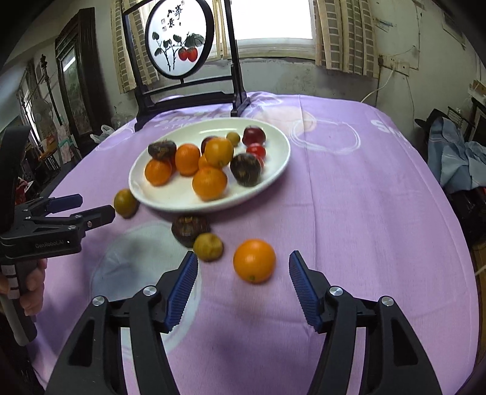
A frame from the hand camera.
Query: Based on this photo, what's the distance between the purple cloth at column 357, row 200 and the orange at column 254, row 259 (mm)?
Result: 159 mm
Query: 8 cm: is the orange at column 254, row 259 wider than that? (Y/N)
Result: N
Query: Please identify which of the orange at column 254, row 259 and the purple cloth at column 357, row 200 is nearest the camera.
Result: The orange
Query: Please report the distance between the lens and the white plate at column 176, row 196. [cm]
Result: 24 cm
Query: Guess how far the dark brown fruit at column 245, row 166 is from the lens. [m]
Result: 0.22 m
